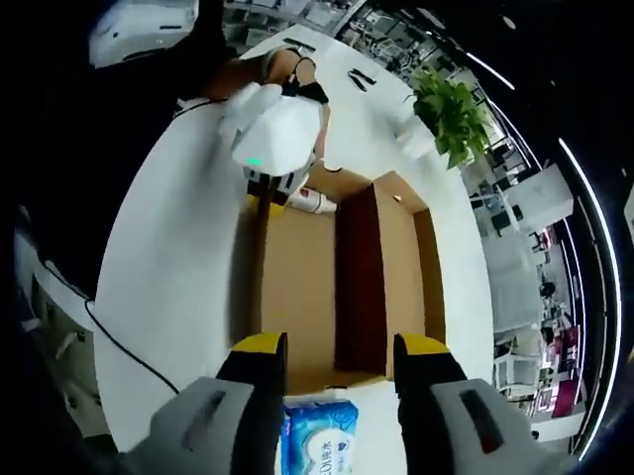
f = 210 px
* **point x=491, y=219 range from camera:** 119.7 inches
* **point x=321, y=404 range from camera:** 8.8 inches
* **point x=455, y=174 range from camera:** 35.8 inches
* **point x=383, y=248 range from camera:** 11.3 inches
